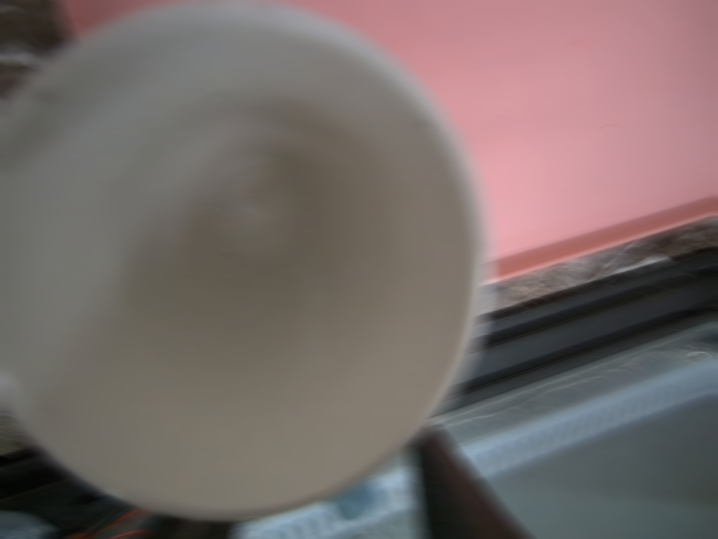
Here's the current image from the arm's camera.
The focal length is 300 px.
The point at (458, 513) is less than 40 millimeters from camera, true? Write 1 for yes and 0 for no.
0
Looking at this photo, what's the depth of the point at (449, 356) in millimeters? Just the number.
66
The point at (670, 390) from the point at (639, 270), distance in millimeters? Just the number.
116
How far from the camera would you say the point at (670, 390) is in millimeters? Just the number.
277
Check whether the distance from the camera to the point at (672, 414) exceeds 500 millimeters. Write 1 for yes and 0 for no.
0
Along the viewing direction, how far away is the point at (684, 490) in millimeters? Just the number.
331
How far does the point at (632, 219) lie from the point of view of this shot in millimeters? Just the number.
213
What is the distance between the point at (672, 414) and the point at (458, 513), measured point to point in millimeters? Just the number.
341
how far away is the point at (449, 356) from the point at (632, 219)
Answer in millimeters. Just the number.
219
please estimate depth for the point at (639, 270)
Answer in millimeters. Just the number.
237
